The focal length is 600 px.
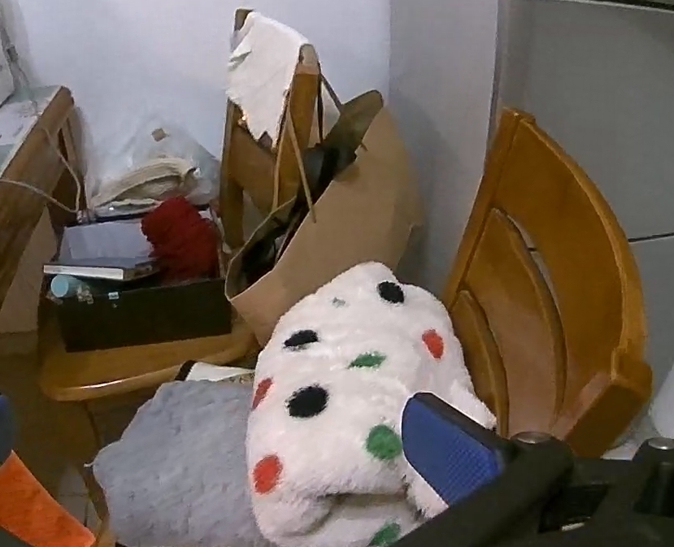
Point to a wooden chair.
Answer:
(552, 261)

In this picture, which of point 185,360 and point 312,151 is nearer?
point 312,151

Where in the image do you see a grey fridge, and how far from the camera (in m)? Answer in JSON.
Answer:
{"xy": [633, 33], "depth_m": 0.715}

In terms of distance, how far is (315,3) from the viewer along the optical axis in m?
1.119

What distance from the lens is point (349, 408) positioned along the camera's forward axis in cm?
57.3

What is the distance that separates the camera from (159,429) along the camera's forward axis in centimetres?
74.6

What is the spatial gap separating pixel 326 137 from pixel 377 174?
123mm

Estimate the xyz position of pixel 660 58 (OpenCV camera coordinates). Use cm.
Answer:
(48.5, -29.4, 74.4)

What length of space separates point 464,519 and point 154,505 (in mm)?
668

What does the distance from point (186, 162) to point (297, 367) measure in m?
0.608

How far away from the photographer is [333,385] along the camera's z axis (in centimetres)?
60.0

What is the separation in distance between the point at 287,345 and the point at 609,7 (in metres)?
0.602

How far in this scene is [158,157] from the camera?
1.128m

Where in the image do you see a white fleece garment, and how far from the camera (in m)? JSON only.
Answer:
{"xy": [349, 383], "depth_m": 0.598}

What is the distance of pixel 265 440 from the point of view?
57.7cm

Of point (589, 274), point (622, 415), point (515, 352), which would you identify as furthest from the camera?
point (515, 352)

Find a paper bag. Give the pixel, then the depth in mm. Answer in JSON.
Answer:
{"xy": [332, 212], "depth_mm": 832}

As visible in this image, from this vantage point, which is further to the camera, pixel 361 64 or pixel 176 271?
pixel 361 64

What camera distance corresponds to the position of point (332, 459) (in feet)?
1.774

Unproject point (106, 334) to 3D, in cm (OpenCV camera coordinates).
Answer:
(-38.2, 10.5, 95.0)

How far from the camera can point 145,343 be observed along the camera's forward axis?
3.229ft
